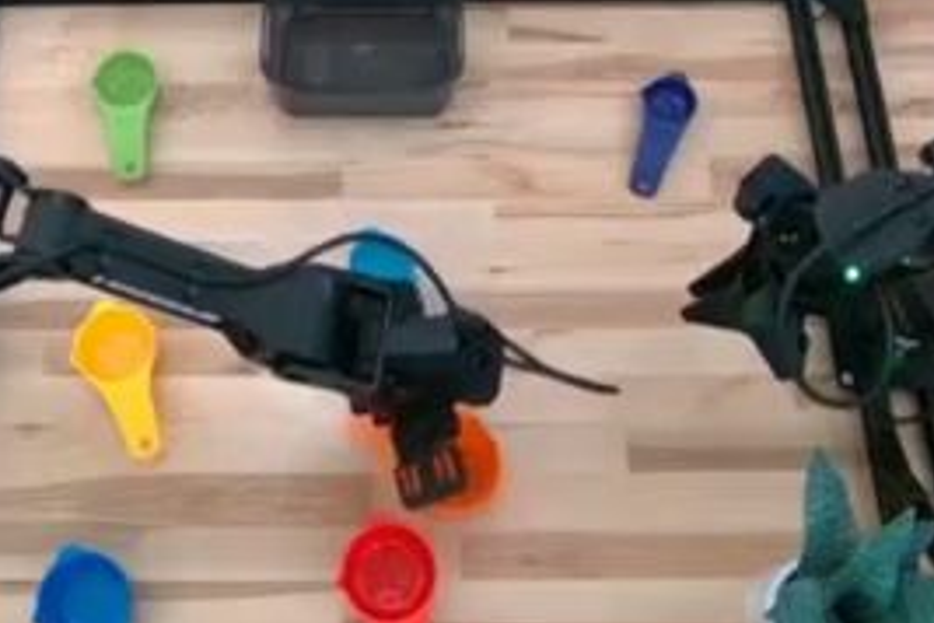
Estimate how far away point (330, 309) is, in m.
0.756
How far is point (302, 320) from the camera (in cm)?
74.5
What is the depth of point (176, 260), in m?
0.718
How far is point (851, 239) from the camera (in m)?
0.676
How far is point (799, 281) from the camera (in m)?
0.771
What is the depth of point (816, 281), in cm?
76.4
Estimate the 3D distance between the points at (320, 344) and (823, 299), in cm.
35.1
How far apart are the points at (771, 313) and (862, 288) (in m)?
0.083
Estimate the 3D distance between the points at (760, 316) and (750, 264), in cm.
12.2
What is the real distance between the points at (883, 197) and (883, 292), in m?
0.114
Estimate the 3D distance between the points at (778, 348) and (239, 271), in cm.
35.6
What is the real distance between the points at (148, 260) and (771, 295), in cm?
40.8
